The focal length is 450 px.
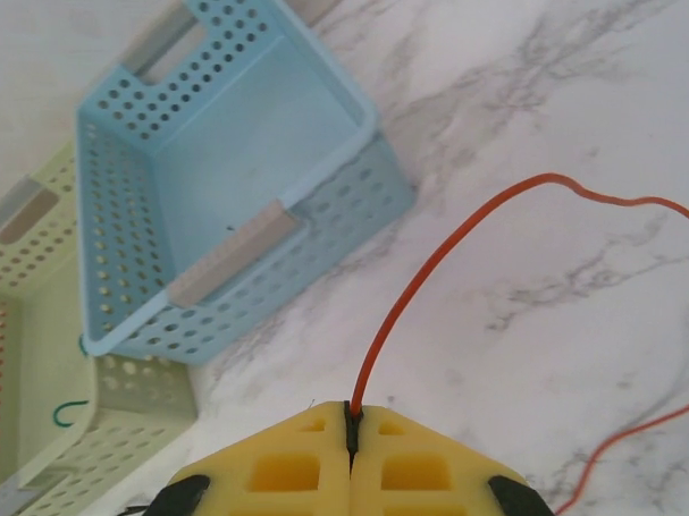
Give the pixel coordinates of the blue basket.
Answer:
(360, 129)

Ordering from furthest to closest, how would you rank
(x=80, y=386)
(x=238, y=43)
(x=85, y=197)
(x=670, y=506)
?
(x=238, y=43) > (x=80, y=386) > (x=85, y=197) > (x=670, y=506)

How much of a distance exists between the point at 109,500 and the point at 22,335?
239mm

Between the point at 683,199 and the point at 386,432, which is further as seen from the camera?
the point at 683,199

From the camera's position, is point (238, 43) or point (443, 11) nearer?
point (443, 11)

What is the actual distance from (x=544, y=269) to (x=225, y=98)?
34.9cm

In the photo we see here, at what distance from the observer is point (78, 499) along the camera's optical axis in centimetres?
30.5

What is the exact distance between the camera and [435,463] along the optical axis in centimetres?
7.0

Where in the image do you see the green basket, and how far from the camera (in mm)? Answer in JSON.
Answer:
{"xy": [53, 356], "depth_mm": 418}

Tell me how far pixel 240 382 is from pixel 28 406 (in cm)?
24.6

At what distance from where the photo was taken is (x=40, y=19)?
372 mm

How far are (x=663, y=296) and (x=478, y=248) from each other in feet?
0.29

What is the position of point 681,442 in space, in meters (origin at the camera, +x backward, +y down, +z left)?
(-0.174, 0.073, -0.133)

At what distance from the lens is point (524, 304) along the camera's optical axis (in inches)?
8.88

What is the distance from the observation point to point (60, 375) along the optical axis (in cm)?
40.0

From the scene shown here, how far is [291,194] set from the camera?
0.722ft

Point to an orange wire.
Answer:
[433,261]

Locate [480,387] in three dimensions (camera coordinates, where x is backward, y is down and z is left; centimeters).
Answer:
(-22.1, 6.4, -6.8)

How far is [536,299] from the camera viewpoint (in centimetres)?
22.4

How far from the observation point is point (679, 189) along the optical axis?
210mm
